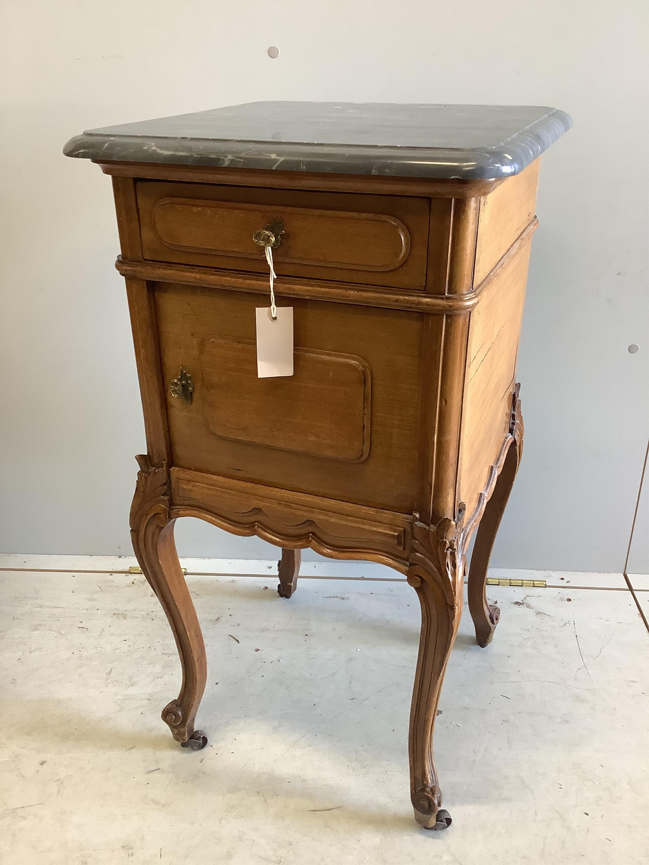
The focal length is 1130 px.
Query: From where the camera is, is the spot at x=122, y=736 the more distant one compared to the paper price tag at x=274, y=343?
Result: yes
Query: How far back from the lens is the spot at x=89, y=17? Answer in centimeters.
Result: 152.9 centimeters
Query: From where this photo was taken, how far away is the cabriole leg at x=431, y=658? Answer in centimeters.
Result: 127.1 centimeters
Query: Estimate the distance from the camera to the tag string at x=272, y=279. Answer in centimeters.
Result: 114.0 centimeters
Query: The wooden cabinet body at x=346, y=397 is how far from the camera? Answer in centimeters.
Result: 117.2 centimeters
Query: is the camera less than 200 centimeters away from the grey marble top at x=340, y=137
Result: yes
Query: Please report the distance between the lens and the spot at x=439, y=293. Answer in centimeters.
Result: 108.7 centimeters
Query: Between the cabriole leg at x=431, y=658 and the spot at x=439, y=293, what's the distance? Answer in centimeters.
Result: 42.9 centimeters
